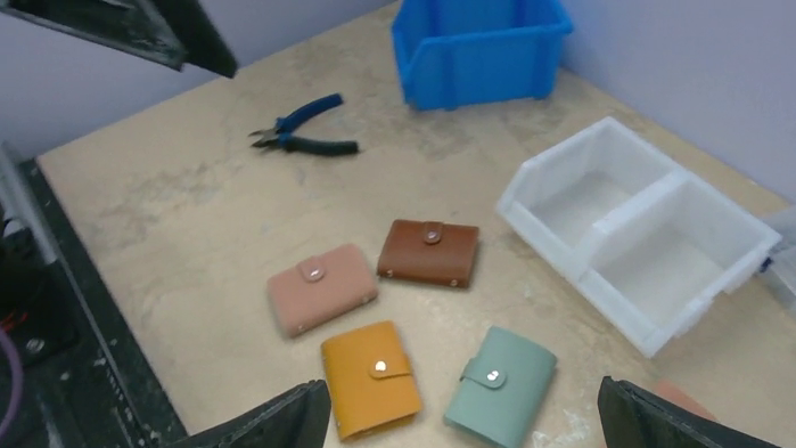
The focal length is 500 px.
On the screen, to get to the teal wallet seen at (507, 375), which vertical direction does the pink wallet seen at (326, 285) need to take?
Answer: Down.
In the wrist camera image, does the teal wallet seen at (507, 375) need to be moved right or left to be at the pink wallet seen at (326, 285)?
Answer: Left.
To line up with the card holder seen at (376, 401), should the gripper slide right or left?
Answer: Left.
What vertical direction in the picture is the pink wallet seen at (326, 285) from the card holder seen at (376, 401), up or down?
Answer: Up.
